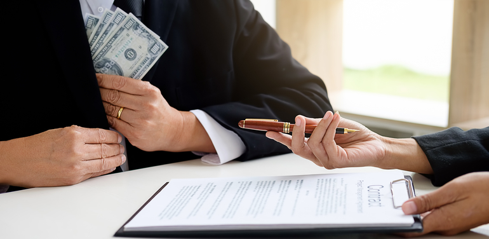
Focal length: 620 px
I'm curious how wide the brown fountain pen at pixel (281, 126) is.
Approx. 11 mm
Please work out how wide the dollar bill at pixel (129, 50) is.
Approx. 71 mm
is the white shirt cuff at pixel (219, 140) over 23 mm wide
Yep
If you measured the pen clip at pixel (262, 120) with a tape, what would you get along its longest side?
Approx. 39 mm
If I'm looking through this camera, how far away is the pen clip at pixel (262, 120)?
Approx. 733 mm
